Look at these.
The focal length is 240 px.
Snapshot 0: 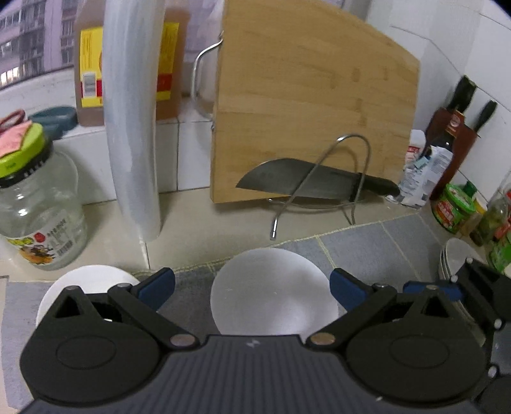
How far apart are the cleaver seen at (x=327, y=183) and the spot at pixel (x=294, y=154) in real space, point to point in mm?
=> 66
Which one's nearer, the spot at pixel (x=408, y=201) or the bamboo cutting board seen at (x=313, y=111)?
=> bamboo cutting board seen at (x=313, y=111)
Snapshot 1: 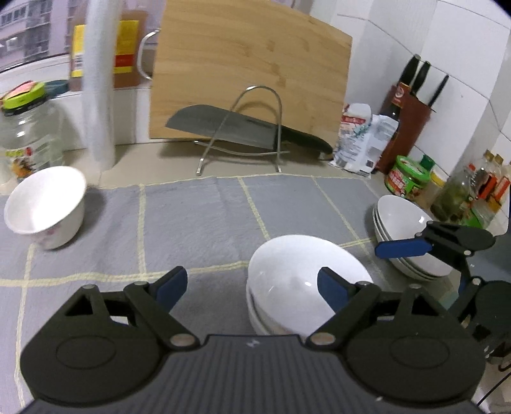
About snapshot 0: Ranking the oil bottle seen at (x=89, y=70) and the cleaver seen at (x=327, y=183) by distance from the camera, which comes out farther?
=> cleaver
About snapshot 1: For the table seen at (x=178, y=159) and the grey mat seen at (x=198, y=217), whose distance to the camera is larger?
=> table
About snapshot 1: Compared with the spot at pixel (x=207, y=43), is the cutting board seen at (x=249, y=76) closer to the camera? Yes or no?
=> No
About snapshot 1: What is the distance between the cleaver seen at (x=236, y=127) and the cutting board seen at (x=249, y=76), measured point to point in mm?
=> 86
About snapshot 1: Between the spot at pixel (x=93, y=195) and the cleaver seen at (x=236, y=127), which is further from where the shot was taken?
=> cleaver seen at (x=236, y=127)
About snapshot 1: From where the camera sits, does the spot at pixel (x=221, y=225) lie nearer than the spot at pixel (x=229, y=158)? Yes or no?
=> Yes
